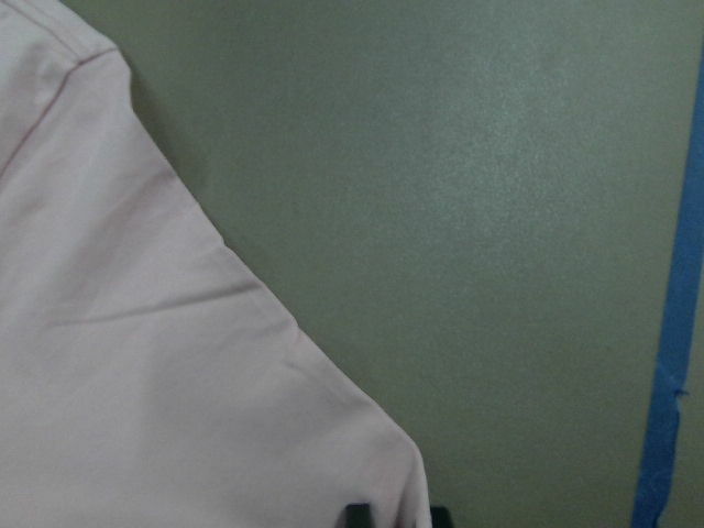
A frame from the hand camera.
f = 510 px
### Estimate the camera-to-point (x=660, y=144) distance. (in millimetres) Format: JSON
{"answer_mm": 174}

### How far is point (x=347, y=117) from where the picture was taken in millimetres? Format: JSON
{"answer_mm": 177}

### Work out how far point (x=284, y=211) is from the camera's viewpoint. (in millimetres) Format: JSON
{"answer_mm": 171}

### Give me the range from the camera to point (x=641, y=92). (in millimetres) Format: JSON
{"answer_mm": 177}

